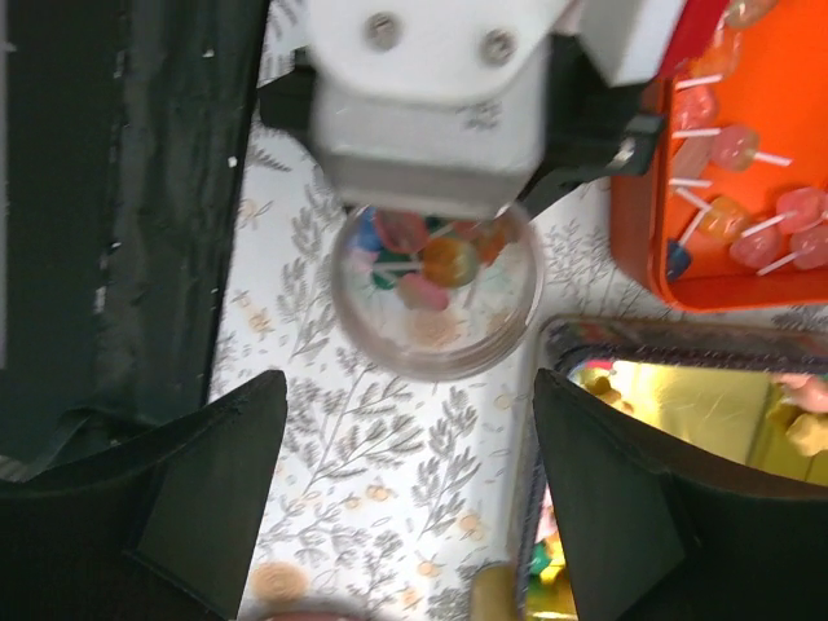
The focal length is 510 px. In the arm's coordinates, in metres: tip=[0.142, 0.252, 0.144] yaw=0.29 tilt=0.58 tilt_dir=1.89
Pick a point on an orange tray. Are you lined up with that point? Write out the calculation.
Orange tray: pixel (774, 93)
Where the gripper would land: (418, 281)
Gap right in the image ~ 0.167 m
Gap up in the image ~ 0.094 m
Image right, in the arm's axes = (cos(yaw), sin(yaw)) = (cos(0.29), sin(0.29)) = (0.958, 0.286)
Image up, in the arm's axes = (-sin(yaw), cos(yaw)) = (-0.286, 0.958)
Move = gap right * image right + gap up * image up = 0.167 * (0.958, 0.286) + 0.094 * (-0.286, 0.958) = (0.133, 0.138) m
New position = tip + move = (0.142, 0.252) + (0.133, 0.138) = (0.275, 0.390) m
Distance to move = sqrt(0.133**2 + 0.138**2) = 0.192 m
Lined up (within 0.02 m)? 0.192 >= 0.02, so no
